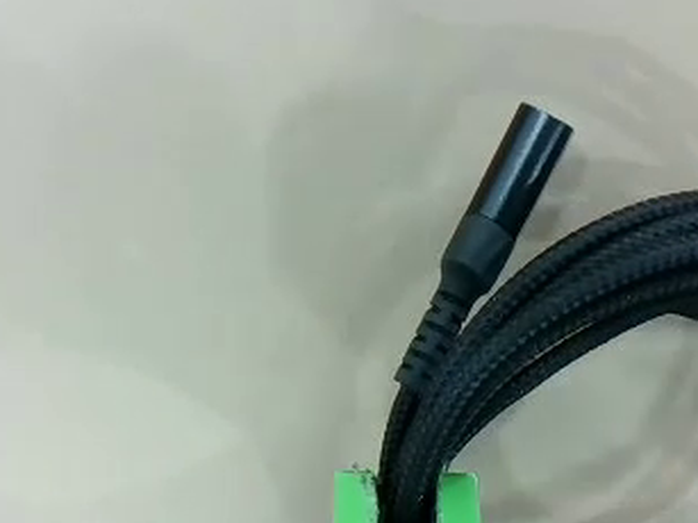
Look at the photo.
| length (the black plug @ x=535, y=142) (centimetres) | 5.1 |
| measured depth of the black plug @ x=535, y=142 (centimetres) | 13.1 |
